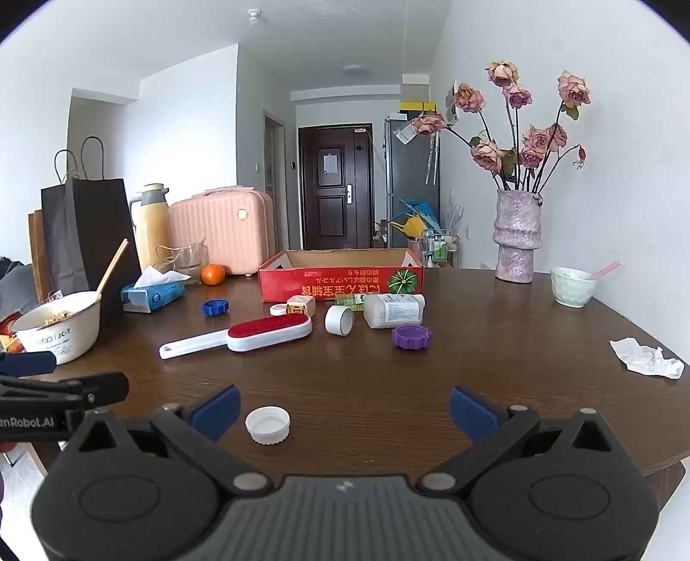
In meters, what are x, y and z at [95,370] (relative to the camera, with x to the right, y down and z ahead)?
(-0.388, 0.089, 0.379)

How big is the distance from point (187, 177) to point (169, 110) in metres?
0.87

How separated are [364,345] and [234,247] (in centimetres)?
55.1

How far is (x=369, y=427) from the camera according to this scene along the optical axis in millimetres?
294

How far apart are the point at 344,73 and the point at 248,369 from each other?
443.5 cm

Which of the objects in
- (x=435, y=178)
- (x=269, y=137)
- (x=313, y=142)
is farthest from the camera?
(x=313, y=142)

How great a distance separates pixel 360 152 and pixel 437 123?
4.47m

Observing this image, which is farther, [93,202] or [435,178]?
[435,178]

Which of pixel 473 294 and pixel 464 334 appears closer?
pixel 464 334

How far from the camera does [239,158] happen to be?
9.279 feet

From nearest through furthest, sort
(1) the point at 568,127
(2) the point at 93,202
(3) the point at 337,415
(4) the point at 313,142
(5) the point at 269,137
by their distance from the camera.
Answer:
(3) the point at 337,415
(2) the point at 93,202
(1) the point at 568,127
(5) the point at 269,137
(4) the point at 313,142

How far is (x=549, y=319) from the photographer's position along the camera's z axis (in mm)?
522

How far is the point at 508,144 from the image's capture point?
1.19m

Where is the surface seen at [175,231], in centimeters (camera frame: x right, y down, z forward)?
(-50.1, -23.6, 82.5)

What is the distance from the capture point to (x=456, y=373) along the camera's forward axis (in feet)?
1.24

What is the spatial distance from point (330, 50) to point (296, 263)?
3346mm

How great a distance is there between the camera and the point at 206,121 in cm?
261.2

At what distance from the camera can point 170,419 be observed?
7.6cm

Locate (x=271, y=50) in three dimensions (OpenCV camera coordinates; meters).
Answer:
(-0.819, -2.857, 2.574)

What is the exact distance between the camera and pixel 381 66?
3136 mm

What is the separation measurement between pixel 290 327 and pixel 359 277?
0.691 ft

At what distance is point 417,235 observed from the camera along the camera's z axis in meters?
2.80

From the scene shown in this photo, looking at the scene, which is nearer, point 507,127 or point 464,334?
point 464,334
